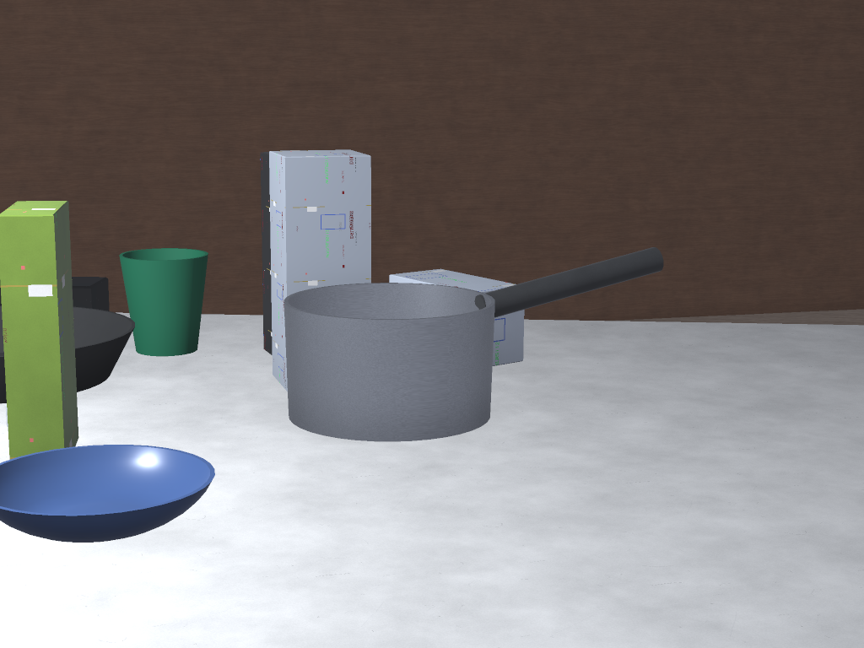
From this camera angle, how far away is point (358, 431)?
1079 millimetres

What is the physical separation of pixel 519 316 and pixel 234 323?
1.155 ft

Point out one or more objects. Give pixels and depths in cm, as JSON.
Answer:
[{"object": "pot", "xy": [413, 356], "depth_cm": 106.5}, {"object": "box", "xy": [38, 326], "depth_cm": 96.9}]

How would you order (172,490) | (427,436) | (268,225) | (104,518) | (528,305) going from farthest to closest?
(268,225)
(528,305)
(427,436)
(172,490)
(104,518)

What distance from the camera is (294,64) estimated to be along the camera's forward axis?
4.575 meters

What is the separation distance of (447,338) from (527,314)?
3885mm

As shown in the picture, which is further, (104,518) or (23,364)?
(23,364)

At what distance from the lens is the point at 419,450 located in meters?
1.056

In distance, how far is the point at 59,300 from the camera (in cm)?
97.7

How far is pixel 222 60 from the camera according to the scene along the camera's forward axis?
4.514 m

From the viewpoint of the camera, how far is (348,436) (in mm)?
1082

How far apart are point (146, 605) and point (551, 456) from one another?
0.374 m

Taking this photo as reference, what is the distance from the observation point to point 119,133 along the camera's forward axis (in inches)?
176.18

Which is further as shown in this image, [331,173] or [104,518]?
[331,173]

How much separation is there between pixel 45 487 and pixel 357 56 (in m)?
3.829

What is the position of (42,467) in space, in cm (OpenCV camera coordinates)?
(-25.6, 9.4, 93.0)

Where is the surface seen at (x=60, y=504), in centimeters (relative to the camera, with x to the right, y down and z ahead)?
(-24.0, 11.6, 91.3)

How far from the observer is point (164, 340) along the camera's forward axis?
4.472 ft
